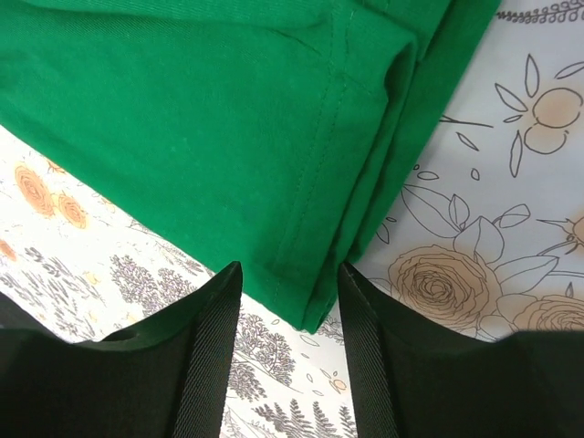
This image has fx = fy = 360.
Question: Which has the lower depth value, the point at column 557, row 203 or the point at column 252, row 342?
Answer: the point at column 557, row 203

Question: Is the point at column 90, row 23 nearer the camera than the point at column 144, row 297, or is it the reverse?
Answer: the point at column 90, row 23

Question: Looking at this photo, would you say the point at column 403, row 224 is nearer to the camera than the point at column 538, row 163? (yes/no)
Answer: no

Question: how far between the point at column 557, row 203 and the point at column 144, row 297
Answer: 24.8 cm

